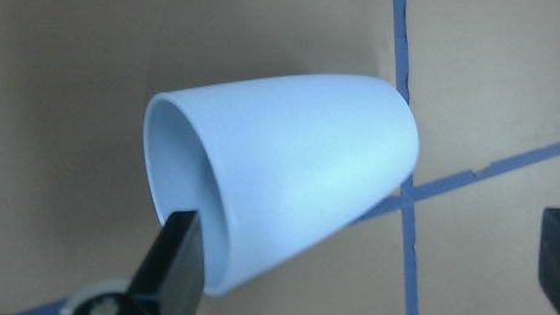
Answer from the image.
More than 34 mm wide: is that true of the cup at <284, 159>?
yes
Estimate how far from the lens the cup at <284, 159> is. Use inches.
About 8.4 in from the camera.
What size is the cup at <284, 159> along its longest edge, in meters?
Roughly 0.117 m at its longest.
